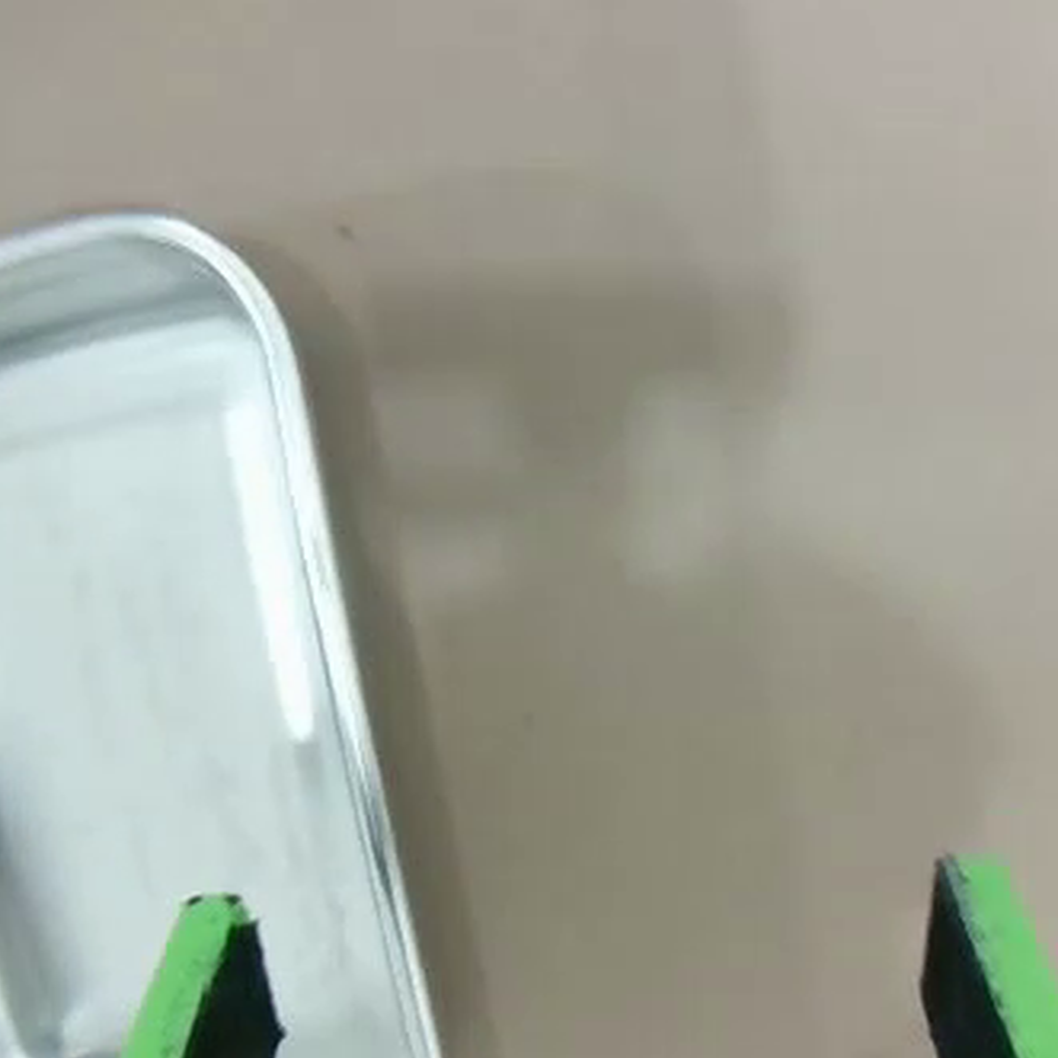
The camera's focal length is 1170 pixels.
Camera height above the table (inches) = 8.5
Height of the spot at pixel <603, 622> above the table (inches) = 0.0
